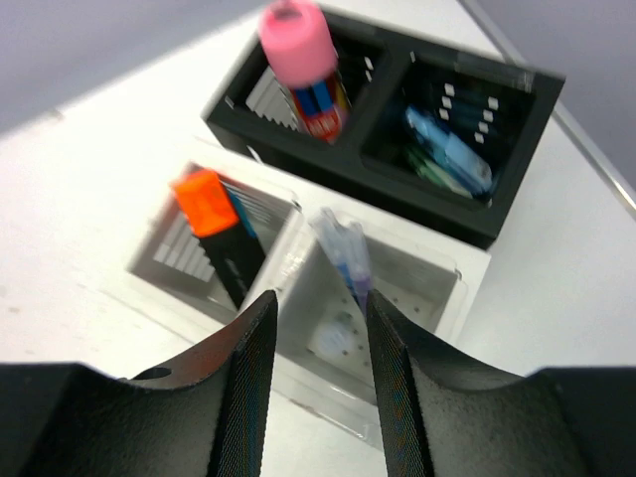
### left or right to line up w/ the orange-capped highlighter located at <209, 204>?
Left

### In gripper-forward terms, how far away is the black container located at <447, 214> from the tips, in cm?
6.0 cm

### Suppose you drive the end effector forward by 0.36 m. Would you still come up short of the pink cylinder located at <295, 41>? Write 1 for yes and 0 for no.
0

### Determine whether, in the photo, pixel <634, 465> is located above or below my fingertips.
Below

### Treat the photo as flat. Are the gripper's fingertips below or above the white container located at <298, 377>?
Above

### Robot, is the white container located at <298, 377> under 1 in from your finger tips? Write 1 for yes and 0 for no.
0

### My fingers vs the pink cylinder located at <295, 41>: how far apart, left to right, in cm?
Left 1.7 cm

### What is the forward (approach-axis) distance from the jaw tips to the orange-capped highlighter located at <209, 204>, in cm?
7.9 cm

